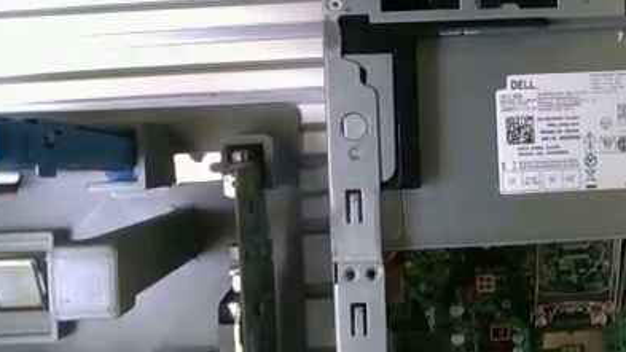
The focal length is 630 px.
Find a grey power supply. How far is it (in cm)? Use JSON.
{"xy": [580, 142], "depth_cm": 22.7}
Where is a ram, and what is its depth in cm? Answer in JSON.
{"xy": [249, 277], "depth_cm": 31.0}
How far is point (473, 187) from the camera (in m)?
0.226
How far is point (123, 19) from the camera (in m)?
0.380
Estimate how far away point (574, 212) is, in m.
0.227
